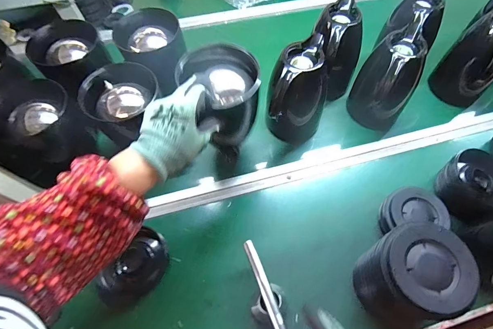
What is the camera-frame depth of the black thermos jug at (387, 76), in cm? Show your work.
Opposite edges: (419, 24), (356, 122)
Actual span parallel to the image plane ≈ 25.4 cm
Apparent span = √((419 − 356)² + (122 − 24)²) = 117 px
Focal length ≈ 290 px
Depth = focal length × actual span / apparent span = 290 × 25.4 / 117 = 63.0 cm
